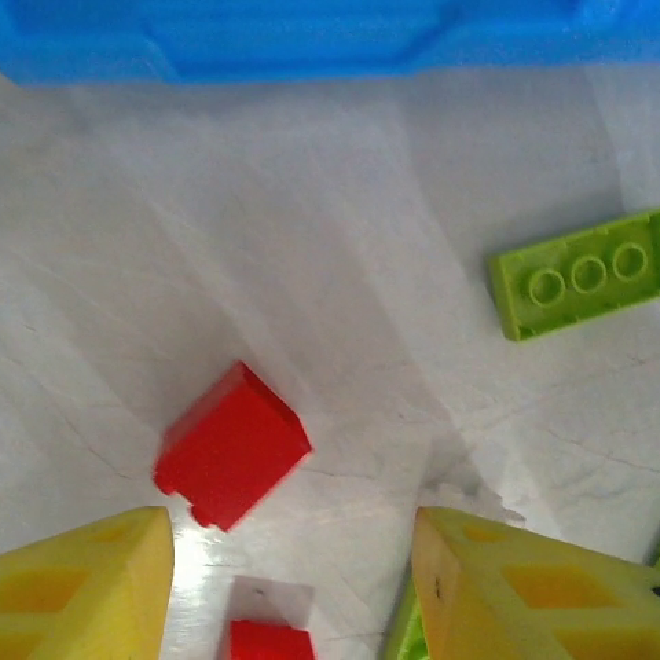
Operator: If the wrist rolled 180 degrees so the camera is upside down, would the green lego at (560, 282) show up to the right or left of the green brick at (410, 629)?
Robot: Left
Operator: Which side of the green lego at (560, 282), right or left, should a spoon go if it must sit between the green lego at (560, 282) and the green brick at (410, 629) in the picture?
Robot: Left
